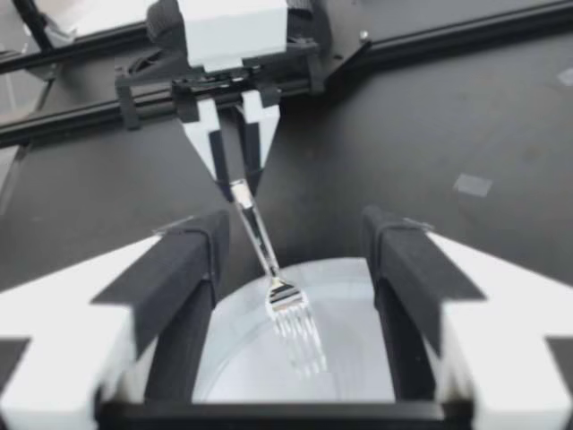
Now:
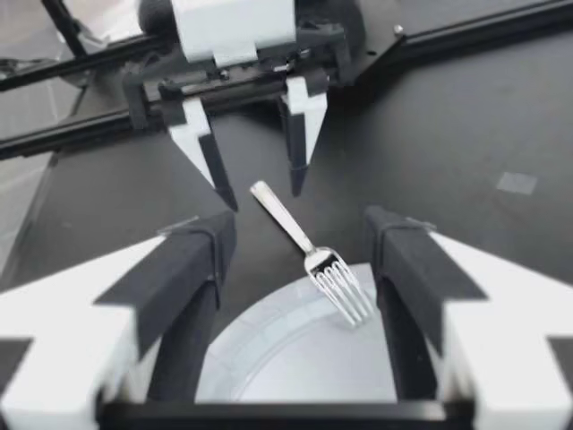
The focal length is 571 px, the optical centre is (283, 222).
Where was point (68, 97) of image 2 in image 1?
[32, 89]
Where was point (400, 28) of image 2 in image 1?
[366, 34]
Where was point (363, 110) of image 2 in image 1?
[329, 112]
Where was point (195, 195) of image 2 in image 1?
[165, 192]
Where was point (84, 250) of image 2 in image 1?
[53, 244]
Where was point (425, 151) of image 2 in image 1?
[388, 153]
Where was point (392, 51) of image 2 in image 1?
[357, 56]
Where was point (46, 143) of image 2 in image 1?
[14, 137]
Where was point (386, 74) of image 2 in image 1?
[351, 78]
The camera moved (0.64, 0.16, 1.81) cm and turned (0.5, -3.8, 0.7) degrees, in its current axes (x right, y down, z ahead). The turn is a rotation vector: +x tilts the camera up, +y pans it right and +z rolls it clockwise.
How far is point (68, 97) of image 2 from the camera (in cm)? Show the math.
Same point in image 1: (32, 89)
Lens distortion: small
Corrected for the turn = (32, 89) rotated by (-0.5, 3.8, -0.7) degrees = (75, 100)
Shift in x = 75 - 68 = 7 px, too small to triangulate
Estimated depth ≈ 76.9 cm
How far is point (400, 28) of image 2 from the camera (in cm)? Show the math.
Same point in image 1: (366, 34)
Lens distortion: small
Corrected for the turn = (366, 34) rotated by (-0.5, 3.8, -0.7) degrees = (403, 36)
Shift in y = 36 - 28 = 8 px, too small to triangulate
Estimated depth ≈ 61.9 cm
